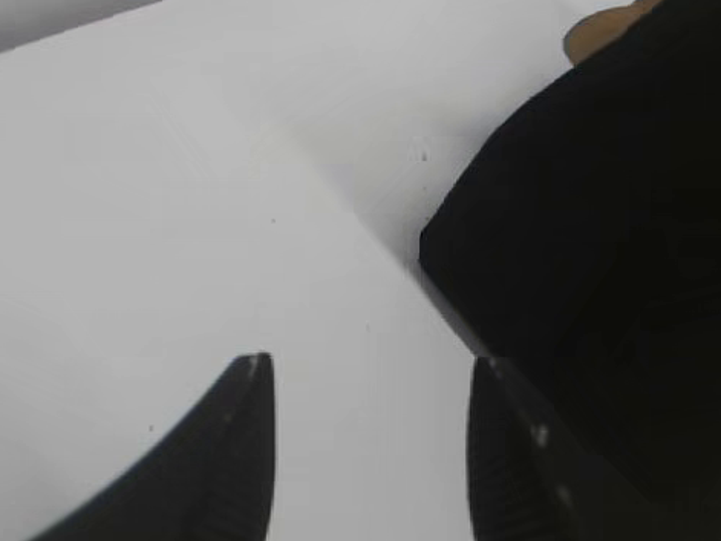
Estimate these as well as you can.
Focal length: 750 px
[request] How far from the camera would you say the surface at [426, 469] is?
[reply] About 0.290 meters.
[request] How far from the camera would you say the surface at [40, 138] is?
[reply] About 0.328 meters.
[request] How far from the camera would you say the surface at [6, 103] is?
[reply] About 0.334 meters.
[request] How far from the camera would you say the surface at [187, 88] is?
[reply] About 0.373 meters.
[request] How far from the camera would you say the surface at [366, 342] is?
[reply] About 0.313 meters.
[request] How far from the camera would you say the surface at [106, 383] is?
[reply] About 0.270 meters.
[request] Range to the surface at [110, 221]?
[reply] Depth: 0.312 meters.
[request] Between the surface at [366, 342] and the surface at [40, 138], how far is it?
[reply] About 0.168 meters.
